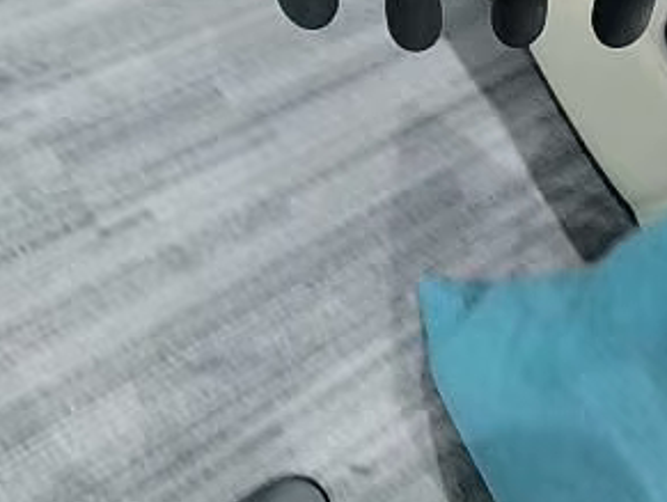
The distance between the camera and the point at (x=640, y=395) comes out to 15.9 inches.
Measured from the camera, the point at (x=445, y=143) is 25.4 inches away.
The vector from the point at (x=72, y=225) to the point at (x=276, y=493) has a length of 10.3 inches.
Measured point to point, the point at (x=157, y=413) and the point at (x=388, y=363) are 7.1 inches apart.
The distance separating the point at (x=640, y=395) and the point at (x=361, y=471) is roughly 10.0 inches.
